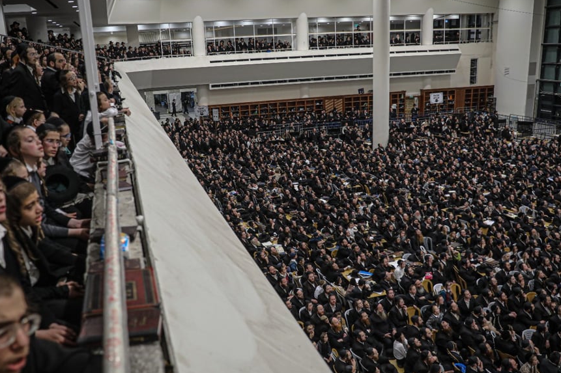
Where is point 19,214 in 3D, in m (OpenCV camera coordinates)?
(-1.20, 0.13, 2.24)

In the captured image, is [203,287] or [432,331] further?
[432,331]

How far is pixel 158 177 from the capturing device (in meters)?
4.27

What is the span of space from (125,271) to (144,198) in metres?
1.12

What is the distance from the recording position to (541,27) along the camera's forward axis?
84.4 ft

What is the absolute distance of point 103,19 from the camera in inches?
869

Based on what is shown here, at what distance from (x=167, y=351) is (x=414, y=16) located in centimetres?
2978

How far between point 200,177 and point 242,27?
14736 mm

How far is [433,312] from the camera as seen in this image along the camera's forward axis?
25.9ft

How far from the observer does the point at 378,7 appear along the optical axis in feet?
63.6

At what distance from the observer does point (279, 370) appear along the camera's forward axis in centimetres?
239

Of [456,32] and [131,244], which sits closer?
[131,244]

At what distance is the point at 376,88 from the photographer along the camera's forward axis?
20550mm

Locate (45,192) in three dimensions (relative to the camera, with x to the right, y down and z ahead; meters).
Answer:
(-1.60, 0.04, 3.34)

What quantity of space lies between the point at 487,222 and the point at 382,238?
2.67 metres

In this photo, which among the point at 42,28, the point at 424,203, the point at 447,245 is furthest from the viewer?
the point at 42,28

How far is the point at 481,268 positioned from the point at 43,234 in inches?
349

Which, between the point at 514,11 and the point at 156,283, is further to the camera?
the point at 514,11

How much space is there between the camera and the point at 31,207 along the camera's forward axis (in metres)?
2.26

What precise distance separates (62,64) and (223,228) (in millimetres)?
3639

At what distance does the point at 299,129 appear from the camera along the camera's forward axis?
79.7 feet

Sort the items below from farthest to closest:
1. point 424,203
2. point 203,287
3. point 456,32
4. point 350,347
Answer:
1. point 456,32
2. point 424,203
3. point 350,347
4. point 203,287

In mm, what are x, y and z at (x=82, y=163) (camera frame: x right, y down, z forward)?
(-1896, -218, 4690)
